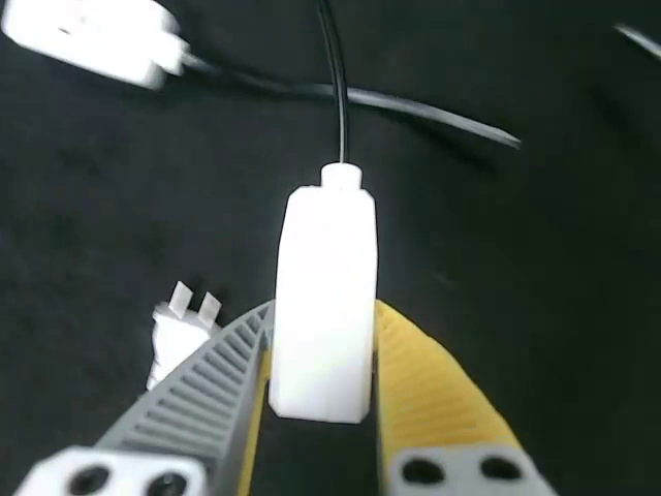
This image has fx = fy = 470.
Prompt: Range to the white corded block seen at (x=324, y=269), in inches?
Response: 4.4

Prompt: Find out if the two-prong plug seen at (x=182, y=326) is farther than 19 in from the camera
Response: no

Prompt: What is the distance between the camera and pixel (x=622, y=133), in inches?
Response: 7.5

